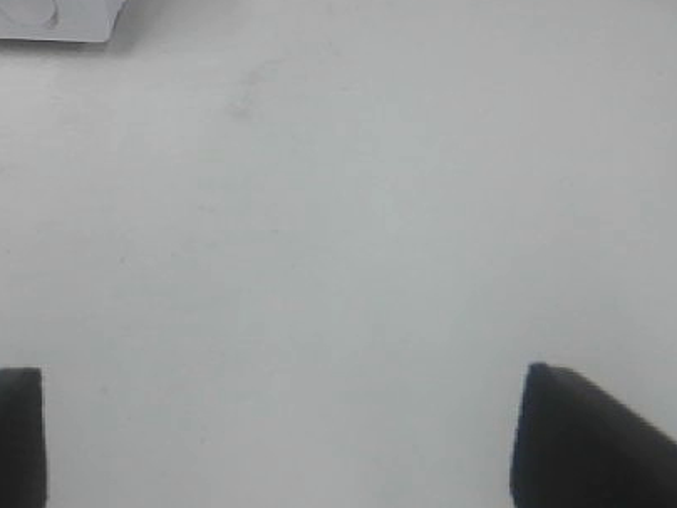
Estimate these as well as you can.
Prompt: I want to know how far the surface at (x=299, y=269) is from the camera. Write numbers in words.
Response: Four hundred thirty-one millimetres

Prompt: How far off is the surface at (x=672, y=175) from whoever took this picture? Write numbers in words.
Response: Four hundred eighty-eight millimetres

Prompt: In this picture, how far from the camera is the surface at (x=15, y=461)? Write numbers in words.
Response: One hundred six millimetres

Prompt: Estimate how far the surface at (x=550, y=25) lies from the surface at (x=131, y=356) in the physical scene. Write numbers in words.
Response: Three hundred fifty-six millimetres

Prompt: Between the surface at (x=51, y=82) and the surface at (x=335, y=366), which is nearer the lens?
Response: The surface at (x=335, y=366)

